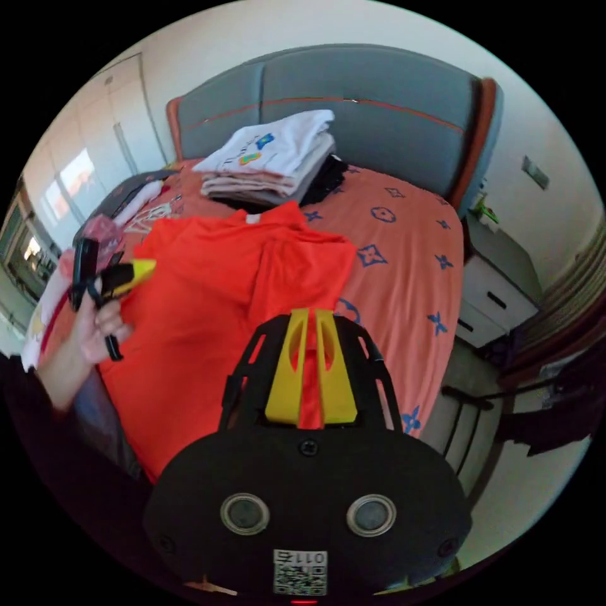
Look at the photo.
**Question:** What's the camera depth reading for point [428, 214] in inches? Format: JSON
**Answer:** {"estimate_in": 15.0}

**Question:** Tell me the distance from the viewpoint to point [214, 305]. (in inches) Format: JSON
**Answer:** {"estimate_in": 11.0}

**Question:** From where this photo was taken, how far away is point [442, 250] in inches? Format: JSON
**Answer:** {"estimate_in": 12.5}

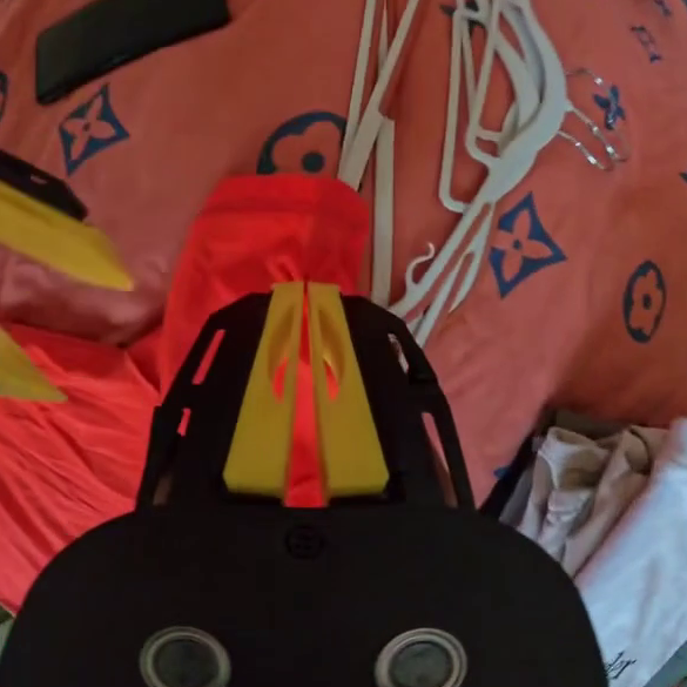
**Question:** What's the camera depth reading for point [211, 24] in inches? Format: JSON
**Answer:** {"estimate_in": 5.5}

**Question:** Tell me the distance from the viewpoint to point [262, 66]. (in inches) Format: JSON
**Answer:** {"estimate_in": 6.1}

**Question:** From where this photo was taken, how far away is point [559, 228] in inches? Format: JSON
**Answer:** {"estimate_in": 7.8}

